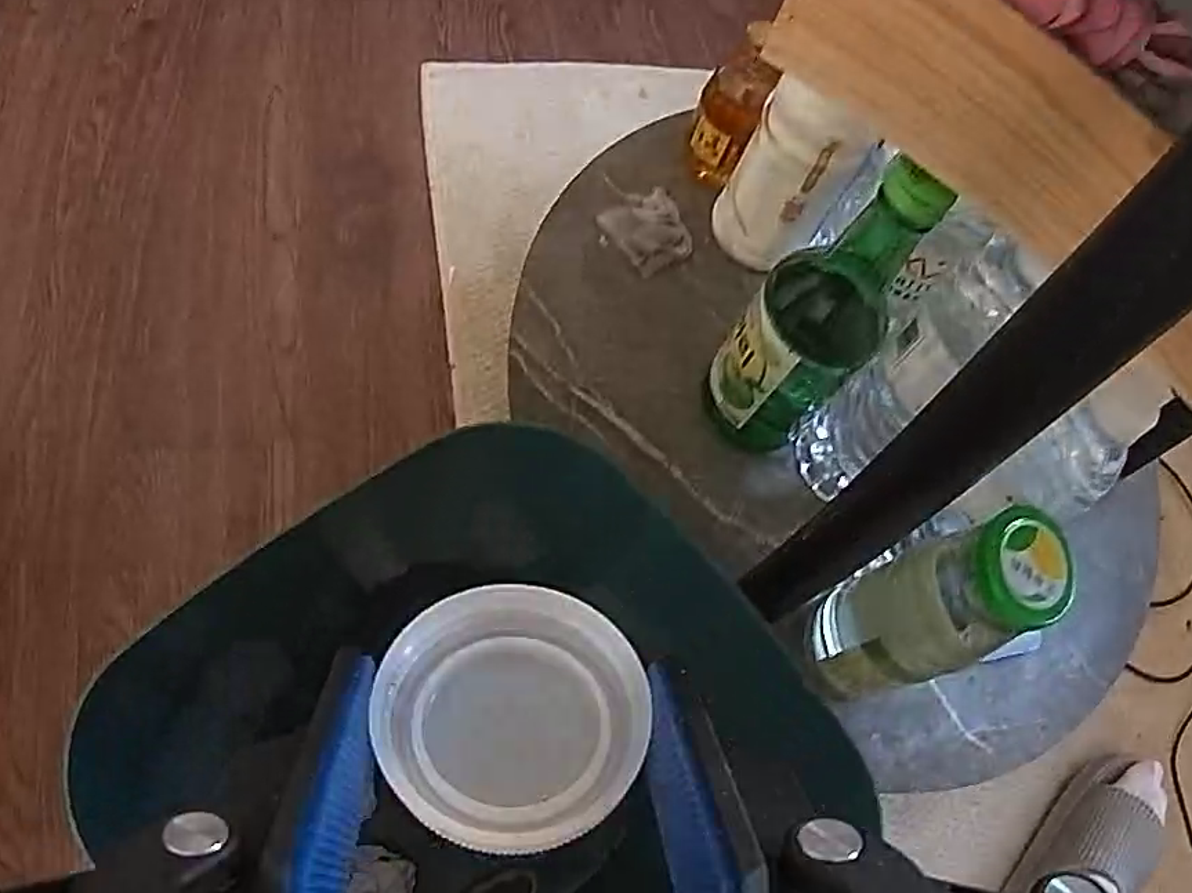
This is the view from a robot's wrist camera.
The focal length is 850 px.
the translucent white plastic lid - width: 1.6 inches
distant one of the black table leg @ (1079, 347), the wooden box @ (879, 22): the wooden box
